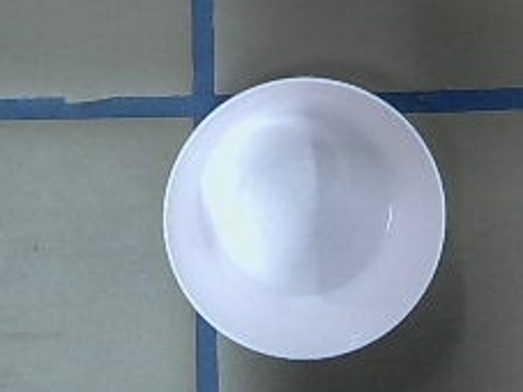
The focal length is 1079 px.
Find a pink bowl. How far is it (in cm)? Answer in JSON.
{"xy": [305, 217], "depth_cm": 49.1}
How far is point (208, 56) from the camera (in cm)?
49.0
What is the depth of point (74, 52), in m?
0.489
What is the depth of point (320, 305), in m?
0.485
